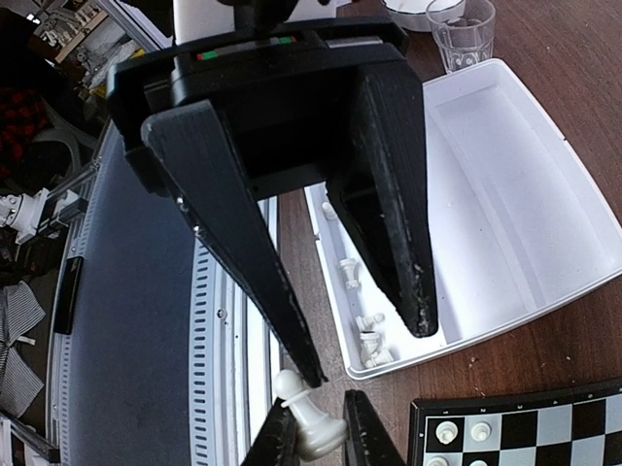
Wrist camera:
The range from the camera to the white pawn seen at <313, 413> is 3 inches.
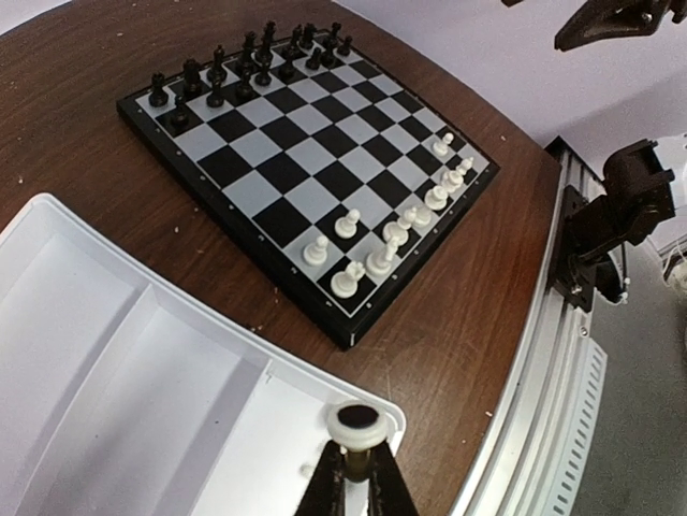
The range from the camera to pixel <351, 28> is 18 inches.
